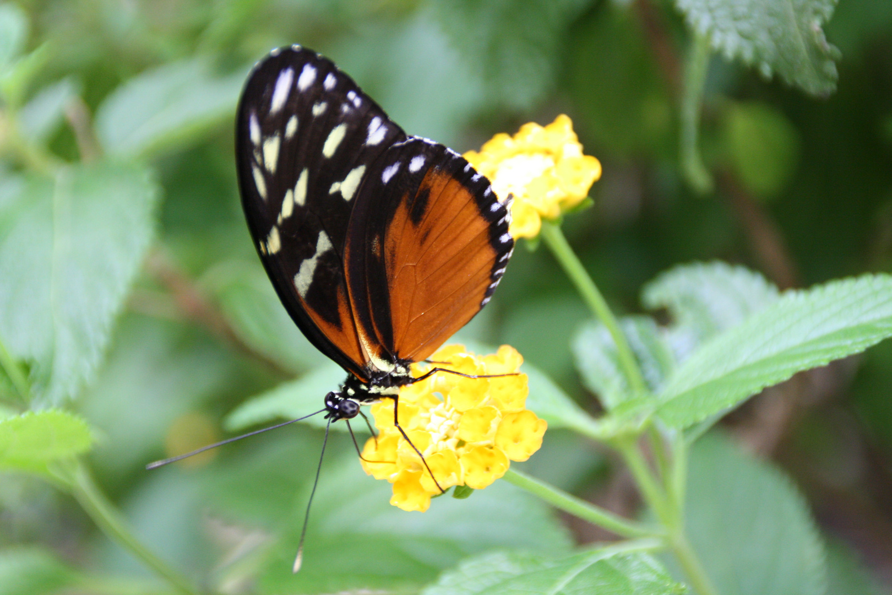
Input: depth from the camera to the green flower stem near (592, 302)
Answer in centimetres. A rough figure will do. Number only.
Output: 13
